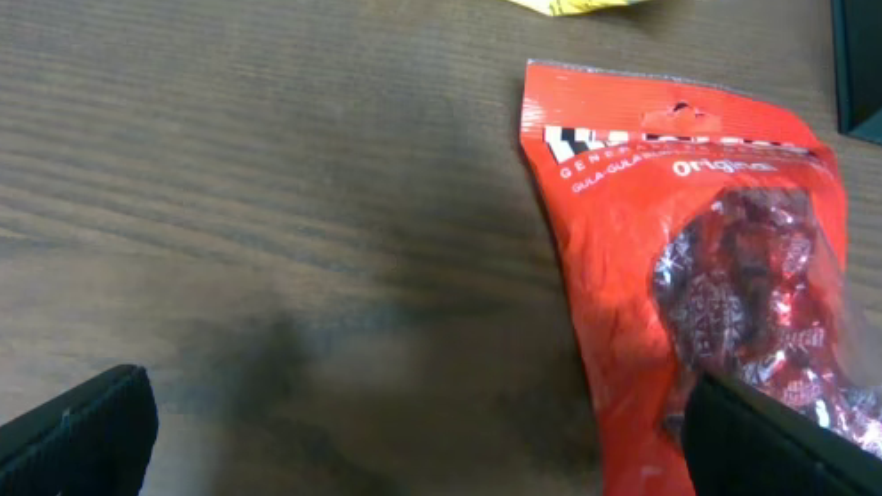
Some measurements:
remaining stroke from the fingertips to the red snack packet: 0.079 metres
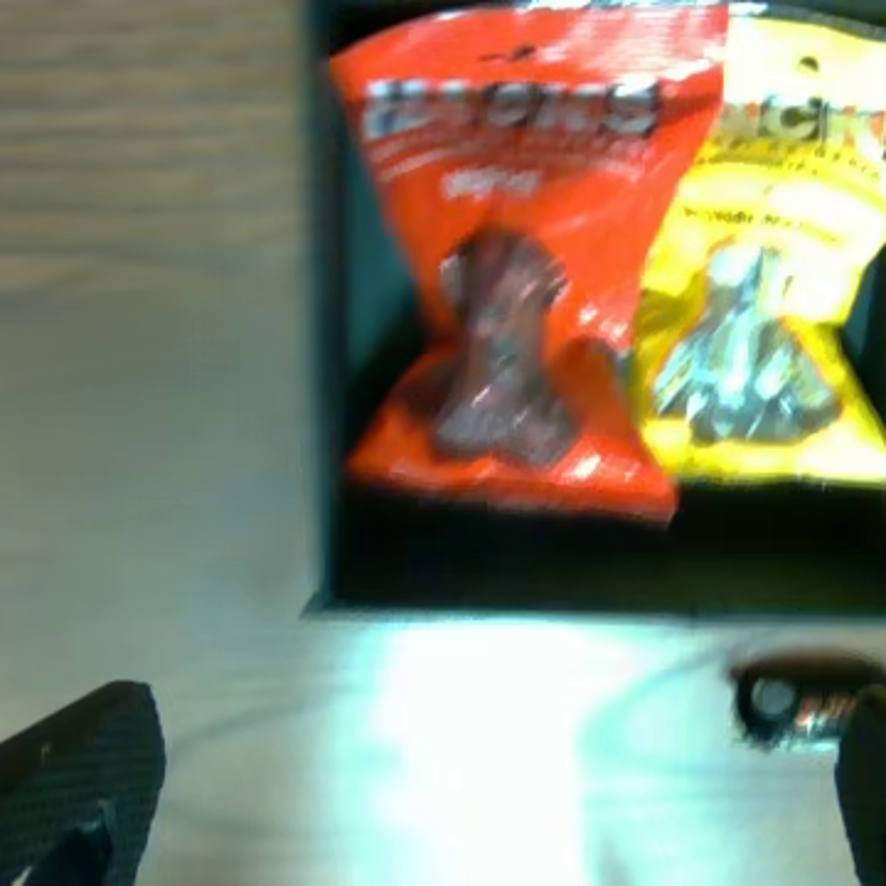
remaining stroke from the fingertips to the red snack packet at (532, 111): 0.171 metres
